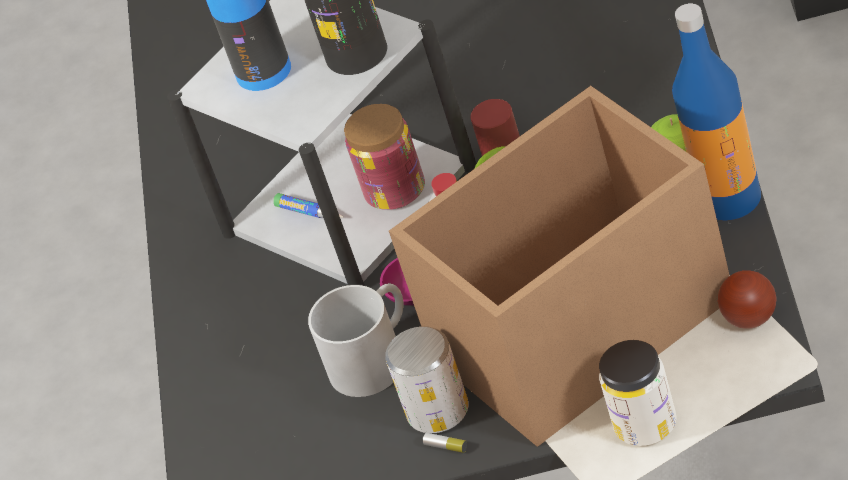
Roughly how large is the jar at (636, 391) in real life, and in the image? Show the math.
True span ~ 12.1 cm
Edges: (622, 341), (651, 443)
Span in pixels = sqrt((651 - 622)**2 + (443 - 341)**2) = 106 px
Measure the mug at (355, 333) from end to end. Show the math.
True span ~ 13.0 cm
Edges: (355, 285), (355, 396)
Span in pixels = 396 - 285 = 111 px
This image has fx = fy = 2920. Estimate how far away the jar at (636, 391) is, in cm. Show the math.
Depth = focal length * true span / span in pixels = 2920 * 12.1 / 106 = 333.3 cm
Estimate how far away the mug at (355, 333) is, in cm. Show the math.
Depth = focal length * true span / span in pixels = 2920 * 13.0 / 111 = 342.0 cm
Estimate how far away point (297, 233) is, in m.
3.613
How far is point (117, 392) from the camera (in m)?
4.667
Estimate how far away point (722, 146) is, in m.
3.389
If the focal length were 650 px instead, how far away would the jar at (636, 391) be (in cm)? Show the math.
Depth = focal length * true span / span in pixels = 650 * 12.1 / 106 = 74.2 cm
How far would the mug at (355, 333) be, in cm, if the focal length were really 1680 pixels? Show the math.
Depth = focal length * true span / span in pixels = 1680 * 13.0 / 111 = 196.8 cm
